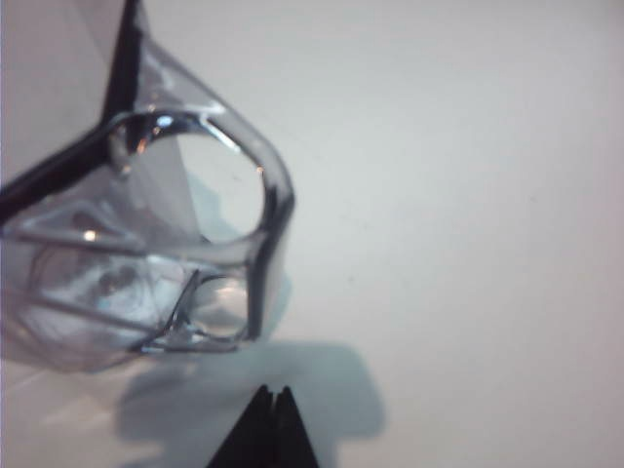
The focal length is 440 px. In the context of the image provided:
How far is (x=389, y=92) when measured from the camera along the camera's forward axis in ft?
0.702

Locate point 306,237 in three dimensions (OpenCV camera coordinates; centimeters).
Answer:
(-0.4, 0.2, 17.6)

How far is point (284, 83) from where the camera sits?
0.212 meters

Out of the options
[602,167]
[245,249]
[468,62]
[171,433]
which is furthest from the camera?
[468,62]

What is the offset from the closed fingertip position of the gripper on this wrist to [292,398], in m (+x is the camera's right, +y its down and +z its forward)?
(0.001, 0.017, 0.050)

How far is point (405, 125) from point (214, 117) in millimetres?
87

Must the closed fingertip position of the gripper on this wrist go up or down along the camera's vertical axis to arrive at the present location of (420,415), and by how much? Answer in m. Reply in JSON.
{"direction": "down", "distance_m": 0.024}

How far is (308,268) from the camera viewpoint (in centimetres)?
17.0

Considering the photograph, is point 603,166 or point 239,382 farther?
point 603,166

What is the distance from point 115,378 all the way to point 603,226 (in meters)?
0.198

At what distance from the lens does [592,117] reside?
215 millimetres

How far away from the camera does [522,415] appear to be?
15.1 cm

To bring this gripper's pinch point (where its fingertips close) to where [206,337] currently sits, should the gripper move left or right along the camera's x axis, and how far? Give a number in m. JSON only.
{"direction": "left", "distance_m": 0.030}

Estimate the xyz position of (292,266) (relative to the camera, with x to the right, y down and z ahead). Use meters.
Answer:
(-0.009, 0.013, 0.170)

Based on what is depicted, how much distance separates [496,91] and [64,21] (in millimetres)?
217

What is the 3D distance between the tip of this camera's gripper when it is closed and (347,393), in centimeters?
6.1

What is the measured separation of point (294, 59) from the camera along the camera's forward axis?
22.0cm

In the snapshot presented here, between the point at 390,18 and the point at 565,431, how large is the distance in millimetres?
207

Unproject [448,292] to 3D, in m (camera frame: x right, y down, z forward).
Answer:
(0.050, 0.023, 0.169)

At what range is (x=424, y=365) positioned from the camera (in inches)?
6.16

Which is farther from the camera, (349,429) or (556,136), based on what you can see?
(556,136)

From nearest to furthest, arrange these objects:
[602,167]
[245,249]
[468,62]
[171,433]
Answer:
1. [171,433]
2. [245,249]
3. [602,167]
4. [468,62]

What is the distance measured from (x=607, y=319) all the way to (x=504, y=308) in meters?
0.040

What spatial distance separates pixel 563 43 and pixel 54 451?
29.0 centimetres

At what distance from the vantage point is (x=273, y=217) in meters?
0.179

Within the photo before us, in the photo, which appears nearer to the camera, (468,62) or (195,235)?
(195,235)

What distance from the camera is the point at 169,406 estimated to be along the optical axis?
0.146m
